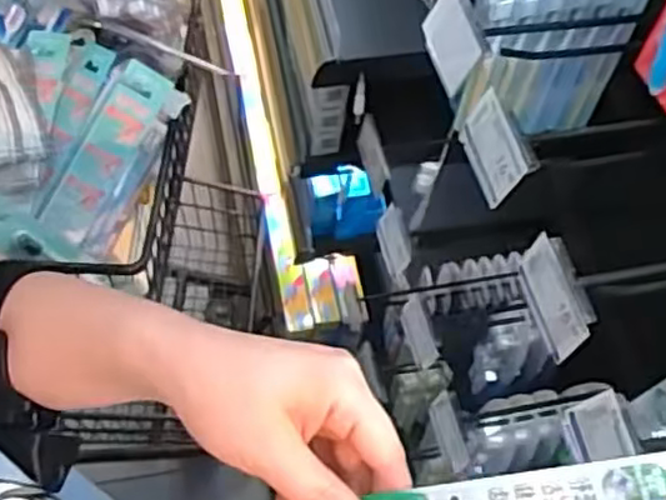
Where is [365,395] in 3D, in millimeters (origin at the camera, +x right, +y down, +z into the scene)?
(14, 63, 348)

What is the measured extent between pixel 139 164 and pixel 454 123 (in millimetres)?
321

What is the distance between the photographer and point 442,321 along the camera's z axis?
3.806 ft

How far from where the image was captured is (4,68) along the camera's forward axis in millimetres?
700

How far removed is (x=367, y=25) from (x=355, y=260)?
35.5 centimetres

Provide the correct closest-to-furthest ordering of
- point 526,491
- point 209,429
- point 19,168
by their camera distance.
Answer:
1. point 526,491
2. point 209,429
3. point 19,168

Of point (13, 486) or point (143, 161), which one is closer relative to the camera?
point (13, 486)

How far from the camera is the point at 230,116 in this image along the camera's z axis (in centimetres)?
157.8

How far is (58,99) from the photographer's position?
745mm

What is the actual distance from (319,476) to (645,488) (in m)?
0.128

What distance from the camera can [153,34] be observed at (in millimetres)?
824

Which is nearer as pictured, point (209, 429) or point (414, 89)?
point (209, 429)

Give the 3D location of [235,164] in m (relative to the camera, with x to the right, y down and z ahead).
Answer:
(-0.194, -0.171, 1.587)

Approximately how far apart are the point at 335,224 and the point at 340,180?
0.140 meters

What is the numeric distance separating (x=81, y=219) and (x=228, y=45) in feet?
2.810

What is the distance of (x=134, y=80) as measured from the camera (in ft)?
2.274

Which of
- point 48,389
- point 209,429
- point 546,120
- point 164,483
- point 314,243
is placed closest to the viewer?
point 209,429

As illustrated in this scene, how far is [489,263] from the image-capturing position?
1168mm

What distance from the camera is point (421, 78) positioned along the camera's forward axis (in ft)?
2.724

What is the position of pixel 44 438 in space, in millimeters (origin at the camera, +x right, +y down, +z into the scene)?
(-146, 95, 399)

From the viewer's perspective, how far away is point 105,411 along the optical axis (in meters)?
1.112

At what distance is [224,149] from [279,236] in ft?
1.233

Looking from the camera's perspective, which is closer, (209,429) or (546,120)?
(209,429)
